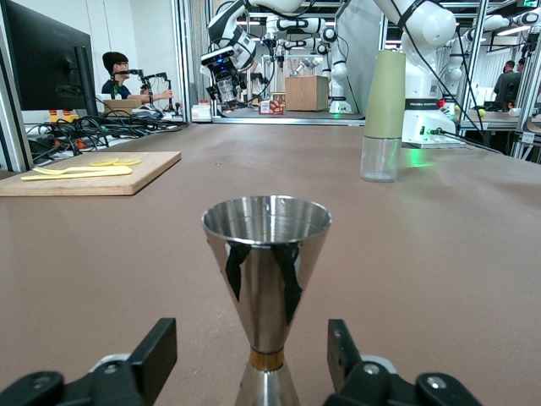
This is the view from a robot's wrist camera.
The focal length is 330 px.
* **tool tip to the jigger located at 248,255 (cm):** 8
